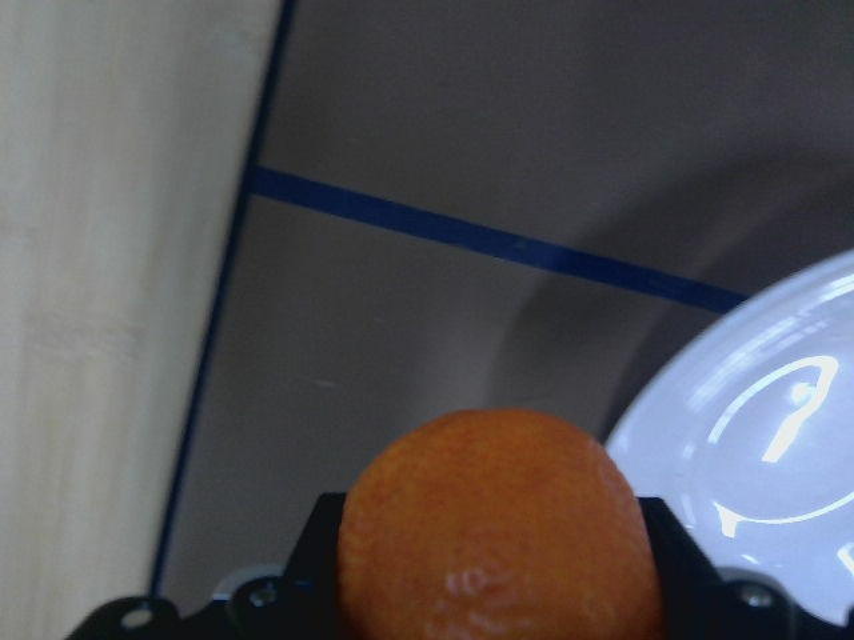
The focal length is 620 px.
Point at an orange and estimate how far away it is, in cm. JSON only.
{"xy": [494, 526], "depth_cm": 10.3}
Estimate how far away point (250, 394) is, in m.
0.247
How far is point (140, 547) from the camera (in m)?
0.276
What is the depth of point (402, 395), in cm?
25.4
